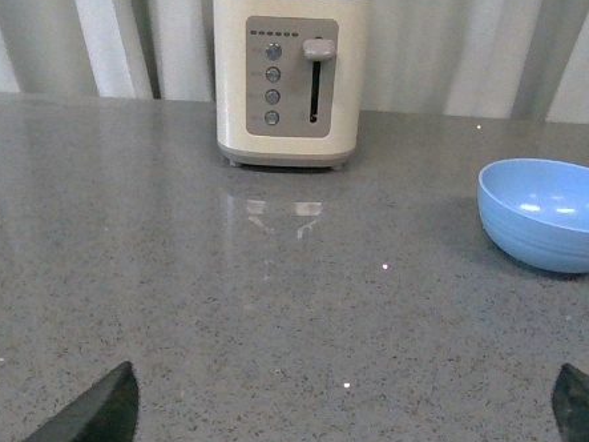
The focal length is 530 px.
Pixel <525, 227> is 4.9 cm above the work surface.
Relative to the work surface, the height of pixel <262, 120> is 6.2 cm.
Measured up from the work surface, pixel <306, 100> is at 8.4 cm.
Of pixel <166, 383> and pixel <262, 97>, pixel <262, 97> is higher.
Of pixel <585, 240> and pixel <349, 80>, pixel <349, 80> is higher.
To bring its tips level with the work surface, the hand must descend 14.5 cm.
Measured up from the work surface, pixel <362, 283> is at 0.0 cm.
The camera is 21.7 cm above the work surface.
